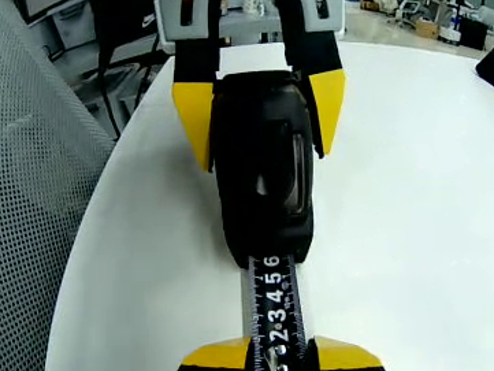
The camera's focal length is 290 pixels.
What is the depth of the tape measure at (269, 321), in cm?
12.5
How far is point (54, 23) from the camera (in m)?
0.833
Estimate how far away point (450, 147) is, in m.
0.234
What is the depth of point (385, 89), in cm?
31.8
